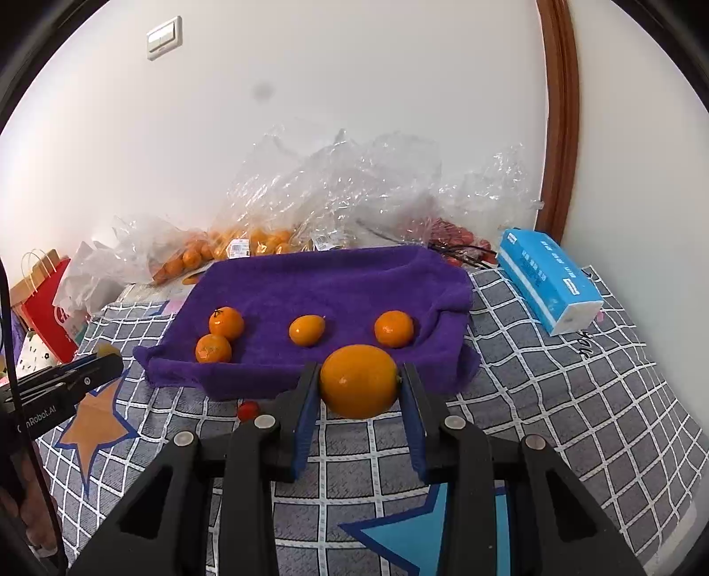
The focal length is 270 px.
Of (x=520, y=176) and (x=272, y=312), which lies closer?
(x=272, y=312)

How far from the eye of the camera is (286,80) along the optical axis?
0.355 metres

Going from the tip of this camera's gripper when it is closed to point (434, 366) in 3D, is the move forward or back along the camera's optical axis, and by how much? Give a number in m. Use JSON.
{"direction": "forward", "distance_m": 0.101}

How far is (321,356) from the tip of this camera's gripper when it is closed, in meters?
0.161

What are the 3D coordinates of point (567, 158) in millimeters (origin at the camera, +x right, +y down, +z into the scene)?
(442, -303, 393)

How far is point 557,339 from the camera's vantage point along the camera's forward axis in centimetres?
26.8

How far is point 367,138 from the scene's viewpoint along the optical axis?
1.430 feet

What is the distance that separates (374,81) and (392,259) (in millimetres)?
332

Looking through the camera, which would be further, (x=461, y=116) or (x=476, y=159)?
(x=476, y=159)

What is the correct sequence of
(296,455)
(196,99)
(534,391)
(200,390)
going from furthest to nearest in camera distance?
(196,99)
(200,390)
(534,391)
(296,455)

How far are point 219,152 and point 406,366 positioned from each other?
1.749ft

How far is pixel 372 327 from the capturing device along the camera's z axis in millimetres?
308

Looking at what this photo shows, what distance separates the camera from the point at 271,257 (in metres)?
0.394

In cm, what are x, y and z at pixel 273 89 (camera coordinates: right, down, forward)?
(-15.5, -38.1, 36.4)

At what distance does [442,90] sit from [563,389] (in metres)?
0.510

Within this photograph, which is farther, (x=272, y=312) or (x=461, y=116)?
(x=461, y=116)

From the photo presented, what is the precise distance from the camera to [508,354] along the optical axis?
26.0 centimetres

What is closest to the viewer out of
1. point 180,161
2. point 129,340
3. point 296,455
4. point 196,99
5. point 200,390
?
point 296,455

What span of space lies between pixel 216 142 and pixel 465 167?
19.38 inches

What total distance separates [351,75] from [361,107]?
6.8cm

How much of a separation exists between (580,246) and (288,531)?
2.207 ft

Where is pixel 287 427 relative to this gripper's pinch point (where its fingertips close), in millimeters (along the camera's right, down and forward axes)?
(-23, 2, -54)

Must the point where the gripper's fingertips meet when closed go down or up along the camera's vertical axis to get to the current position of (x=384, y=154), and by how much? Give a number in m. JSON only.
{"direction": "up", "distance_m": 0.213}

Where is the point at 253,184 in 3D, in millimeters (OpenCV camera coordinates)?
(-184, -200, 415)

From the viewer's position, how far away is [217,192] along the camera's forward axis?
0.471 metres

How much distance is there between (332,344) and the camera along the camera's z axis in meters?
0.295

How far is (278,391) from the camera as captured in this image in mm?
239
